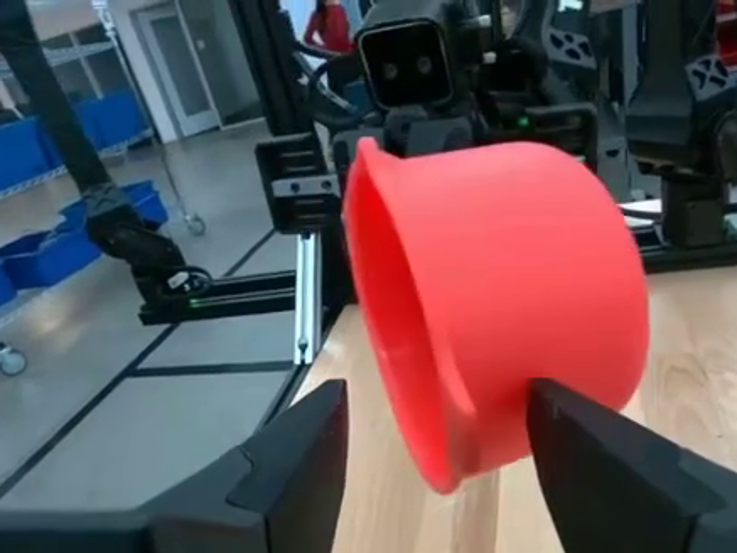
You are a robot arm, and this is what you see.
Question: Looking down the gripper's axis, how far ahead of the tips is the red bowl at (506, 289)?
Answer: 0.4in.

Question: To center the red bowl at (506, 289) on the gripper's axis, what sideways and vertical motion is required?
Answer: 0.6in to the right / 0.8in up.

